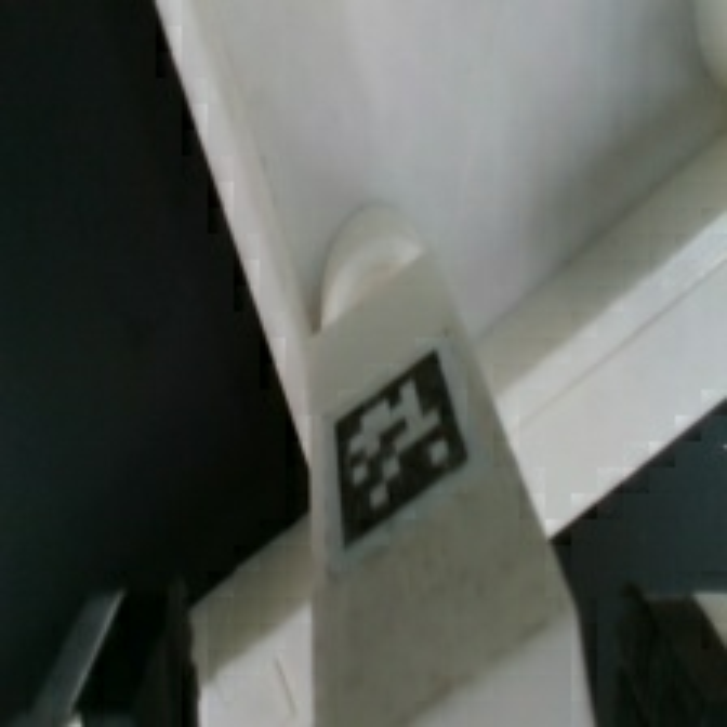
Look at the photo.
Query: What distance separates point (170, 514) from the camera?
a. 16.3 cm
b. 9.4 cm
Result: a.
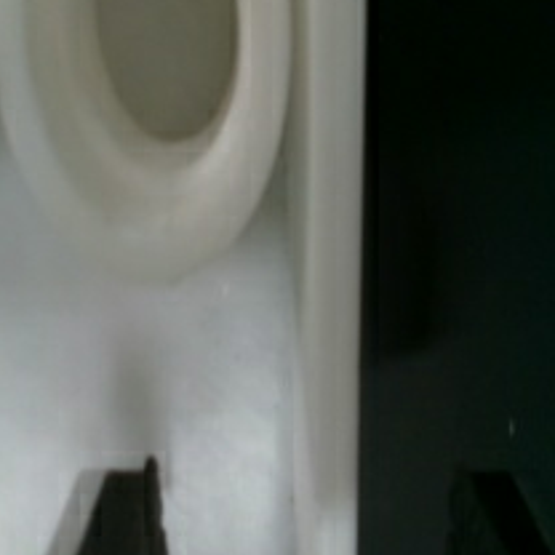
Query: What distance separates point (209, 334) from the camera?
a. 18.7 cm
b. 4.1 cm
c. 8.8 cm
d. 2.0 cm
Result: c.
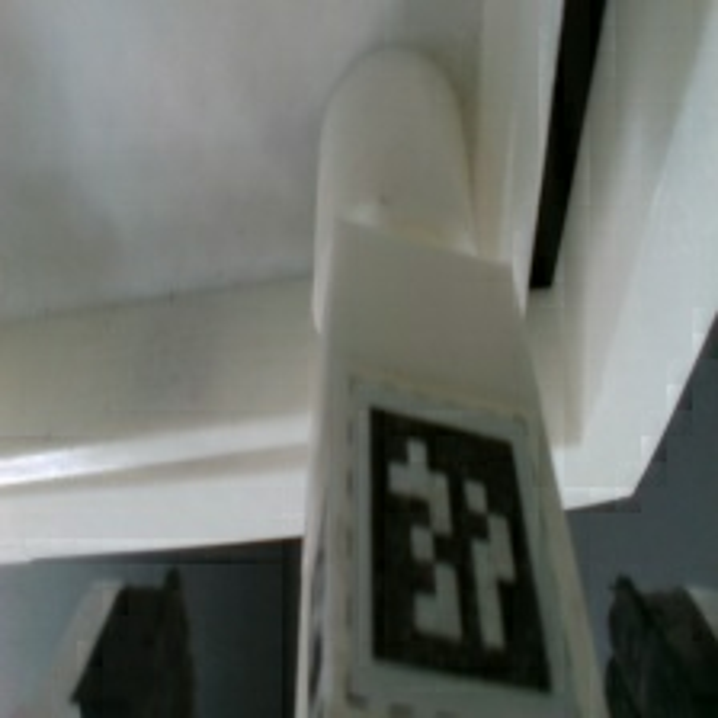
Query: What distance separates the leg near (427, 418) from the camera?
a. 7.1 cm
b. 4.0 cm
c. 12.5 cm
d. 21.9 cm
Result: a.
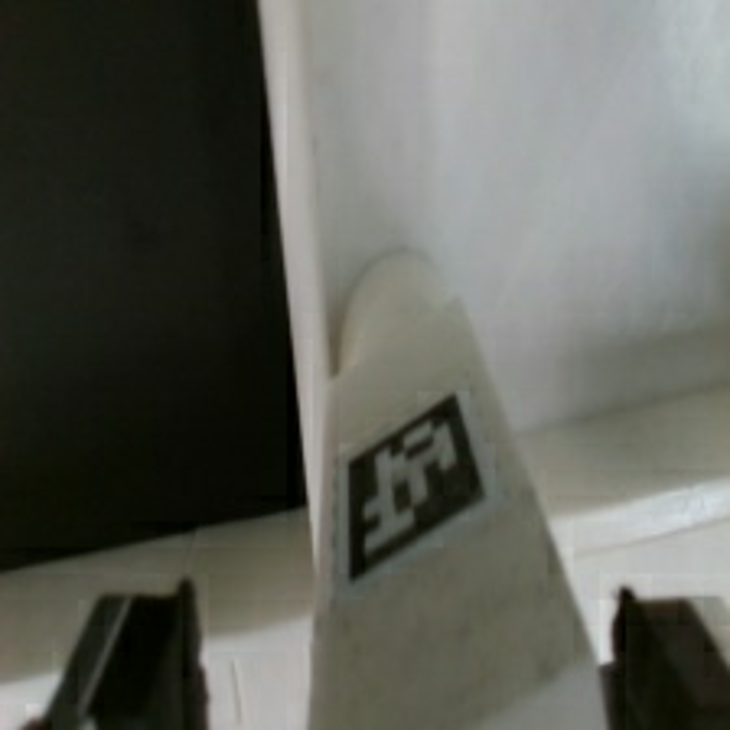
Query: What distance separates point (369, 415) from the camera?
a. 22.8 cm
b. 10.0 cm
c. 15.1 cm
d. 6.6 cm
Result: b.
